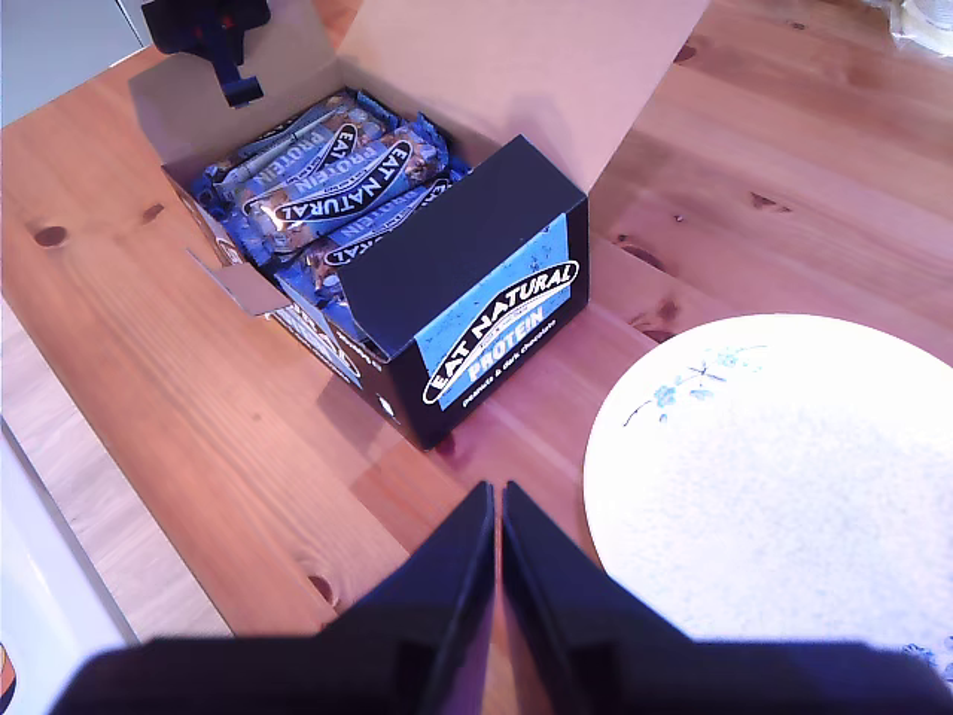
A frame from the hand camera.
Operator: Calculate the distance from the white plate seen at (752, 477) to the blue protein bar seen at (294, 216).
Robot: 28.9 cm.
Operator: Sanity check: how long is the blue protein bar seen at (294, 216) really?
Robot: 12.2 cm.
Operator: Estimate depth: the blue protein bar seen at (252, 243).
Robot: 40.1 cm.
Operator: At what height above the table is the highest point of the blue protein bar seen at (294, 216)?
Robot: 7.9 cm.
